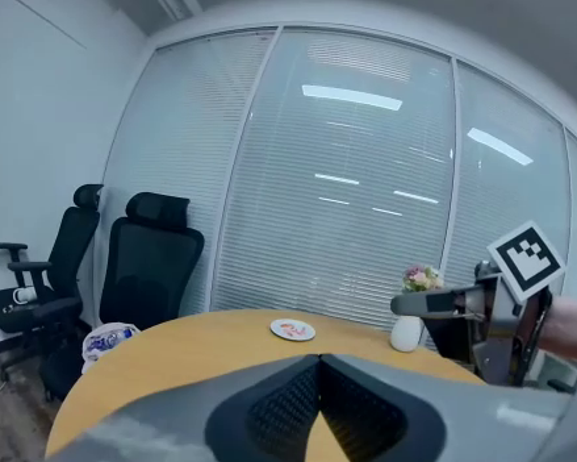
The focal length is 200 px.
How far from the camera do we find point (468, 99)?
76.7 cm

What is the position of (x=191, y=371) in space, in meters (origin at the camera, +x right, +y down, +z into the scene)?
(-0.212, 0.288, 0.340)

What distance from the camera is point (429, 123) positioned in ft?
2.658

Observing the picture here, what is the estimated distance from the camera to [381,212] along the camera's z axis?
84.0 centimetres

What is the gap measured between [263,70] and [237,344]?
1.309 m

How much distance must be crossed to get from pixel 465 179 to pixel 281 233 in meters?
0.958

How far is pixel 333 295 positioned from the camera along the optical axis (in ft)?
2.824

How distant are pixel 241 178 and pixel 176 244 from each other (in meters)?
0.443

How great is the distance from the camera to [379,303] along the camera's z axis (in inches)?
32.08

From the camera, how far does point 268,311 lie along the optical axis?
0.775 metres

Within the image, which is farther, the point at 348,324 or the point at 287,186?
the point at 287,186

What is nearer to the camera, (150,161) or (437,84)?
(437,84)

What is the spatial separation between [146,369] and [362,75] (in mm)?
1429

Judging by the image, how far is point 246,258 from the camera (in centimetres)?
95.2

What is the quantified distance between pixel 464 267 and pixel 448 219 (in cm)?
25.6

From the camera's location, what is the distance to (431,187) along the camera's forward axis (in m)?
0.795

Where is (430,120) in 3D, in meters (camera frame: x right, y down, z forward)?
(0.706, -0.589, 0.809)

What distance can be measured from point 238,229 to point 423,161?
96.0cm

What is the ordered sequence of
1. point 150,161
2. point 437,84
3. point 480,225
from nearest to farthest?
1. point 480,225
2. point 437,84
3. point 150,161

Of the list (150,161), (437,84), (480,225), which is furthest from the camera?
(150,161)

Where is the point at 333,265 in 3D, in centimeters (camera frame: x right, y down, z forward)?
(20.2, 15.4, 87.0)

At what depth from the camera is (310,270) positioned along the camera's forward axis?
2.915 ft
